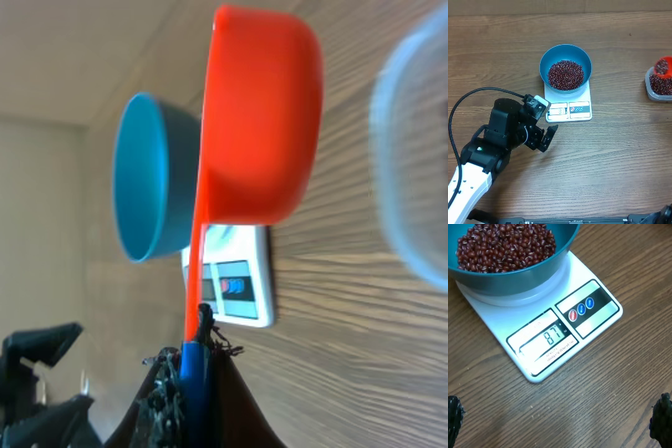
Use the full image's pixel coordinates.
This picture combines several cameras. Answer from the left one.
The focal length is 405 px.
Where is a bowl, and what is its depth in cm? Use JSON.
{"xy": [141, 176], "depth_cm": 47.8}
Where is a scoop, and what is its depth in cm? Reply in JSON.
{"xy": [259, 113], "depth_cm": 9.4}
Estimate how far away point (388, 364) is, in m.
0.261
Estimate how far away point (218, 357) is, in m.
0.083
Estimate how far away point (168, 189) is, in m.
0.330
